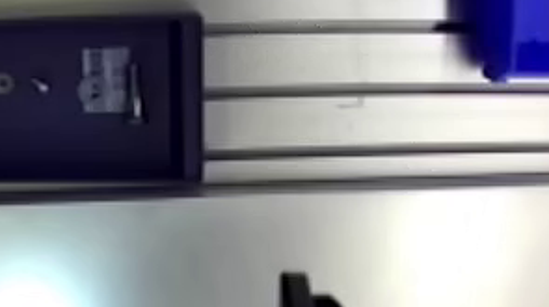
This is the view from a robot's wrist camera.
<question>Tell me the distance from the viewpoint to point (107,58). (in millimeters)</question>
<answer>Depth: 531 mm.</answer>
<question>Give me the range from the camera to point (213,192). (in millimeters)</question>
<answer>It's 568 mm away.</answer>
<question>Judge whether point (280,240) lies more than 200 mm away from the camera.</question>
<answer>Yes</answer>
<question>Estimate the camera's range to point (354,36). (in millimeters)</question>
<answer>545 mm, roughly.</answer>
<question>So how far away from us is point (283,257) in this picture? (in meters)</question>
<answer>Looks like 0.584 m.</answer>
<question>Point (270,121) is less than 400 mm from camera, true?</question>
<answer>No</answer>
